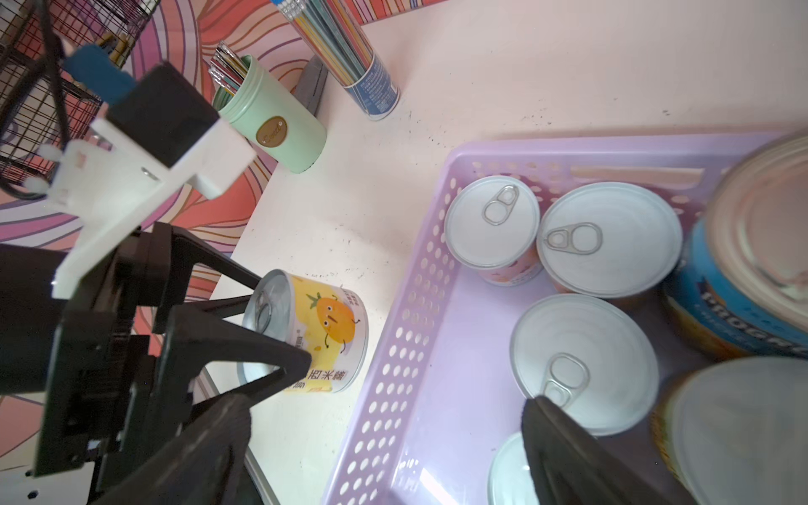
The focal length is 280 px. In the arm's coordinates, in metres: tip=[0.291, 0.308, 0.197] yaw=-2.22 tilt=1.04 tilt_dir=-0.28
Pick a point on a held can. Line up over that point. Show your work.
Held can: at (314, 333)
Spot straight below the gripper: (507, 409)
Gap right in the image ≈ -0.084 m
Gap up in the image ≈ 0.041 m
Image right, in the arm's axes = (cos(yaw), sin(yaw)) = (cos(-2.22), sin(-2.22)) = (-0.605, -0.797)
Image up, in the arm's axes = (-sin(yaw), cos(yaw)) = (0.797, -0.605)
Move = gap right * image right + gap up * image up = -0.084 * (-0.605, -0.797) + 0.041 * (0.797, -0.605) = (0.083, 0.042) m
Goal = tip + move = (0.291, 0.308) + (0.083, 0.042) = (0.374, 0.350) m
Distance to move = sqrt(0.083^2 + 0.042^2) = 0.093 m
Lined up before moving (within 0.02 m)? 0.093 >= 0.02, so no
